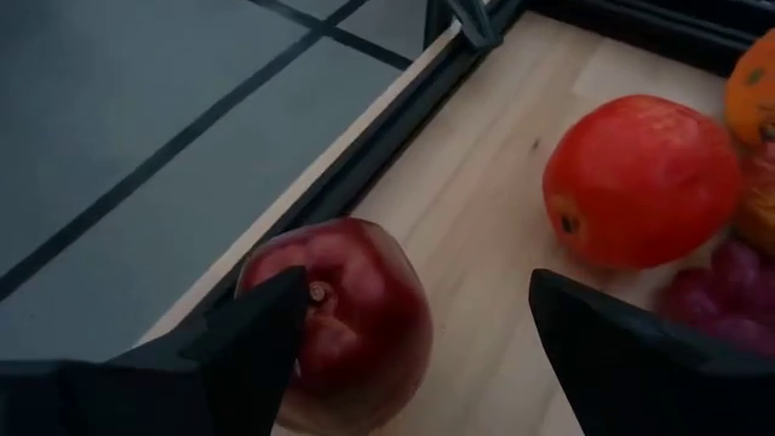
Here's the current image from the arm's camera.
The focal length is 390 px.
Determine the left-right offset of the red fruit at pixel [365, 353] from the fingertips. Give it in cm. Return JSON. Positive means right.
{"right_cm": -1.7}

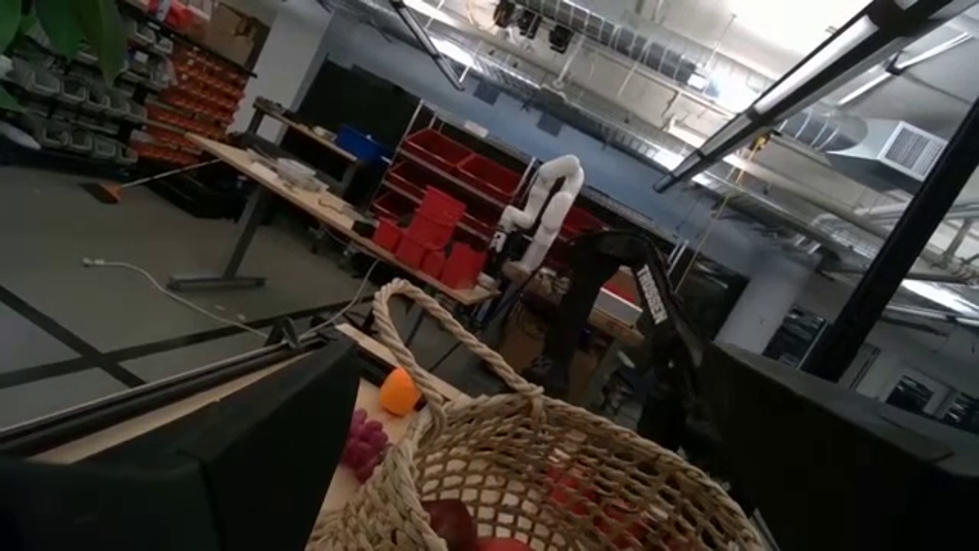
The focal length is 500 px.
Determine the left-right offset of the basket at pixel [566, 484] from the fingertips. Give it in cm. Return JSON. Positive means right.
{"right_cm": 5.6}

